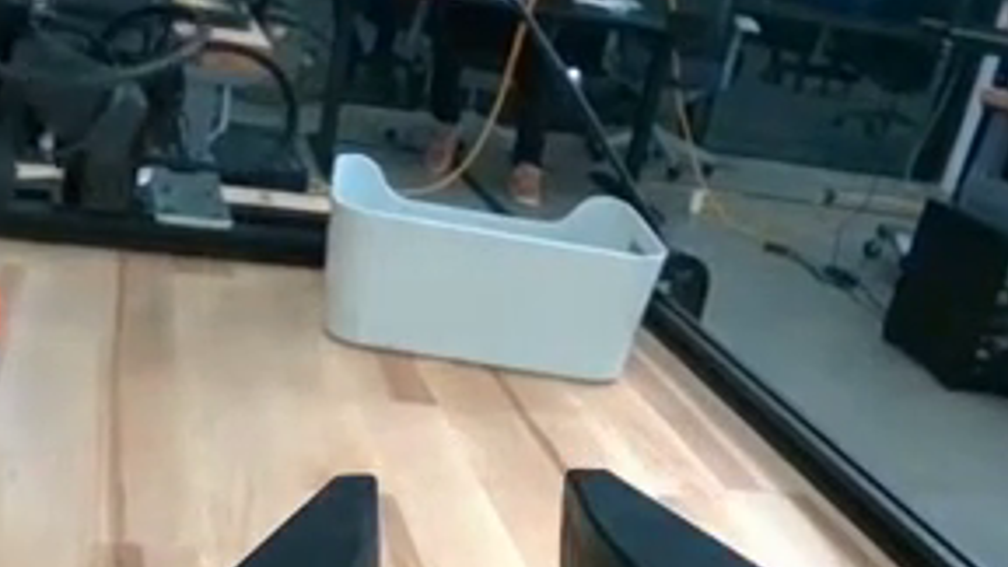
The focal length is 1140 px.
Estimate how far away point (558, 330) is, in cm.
64.9
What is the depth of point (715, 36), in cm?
456.0
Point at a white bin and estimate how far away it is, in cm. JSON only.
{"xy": [474, 285], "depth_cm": 63.6}
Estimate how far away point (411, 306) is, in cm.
64.3
